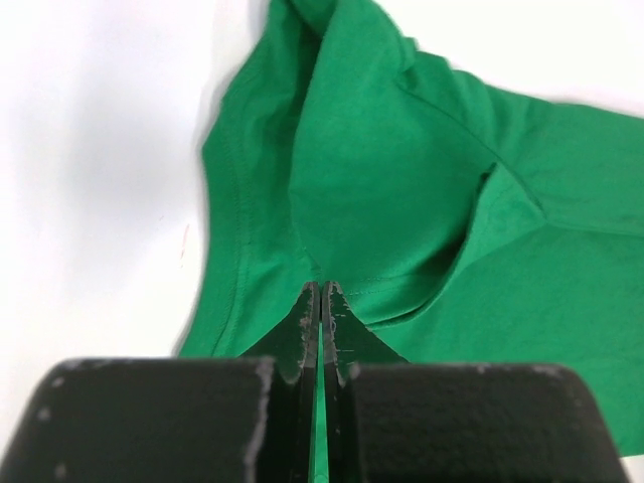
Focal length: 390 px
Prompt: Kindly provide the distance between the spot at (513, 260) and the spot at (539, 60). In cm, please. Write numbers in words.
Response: Fifteen centimetres

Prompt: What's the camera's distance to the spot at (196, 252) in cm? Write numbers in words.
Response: Twenty-two centimetres

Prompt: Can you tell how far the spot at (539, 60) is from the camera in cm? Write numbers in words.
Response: Twenty-nine centimetres

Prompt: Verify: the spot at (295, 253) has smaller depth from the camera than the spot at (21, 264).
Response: No

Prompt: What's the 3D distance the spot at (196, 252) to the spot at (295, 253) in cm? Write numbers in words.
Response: Six centimetres

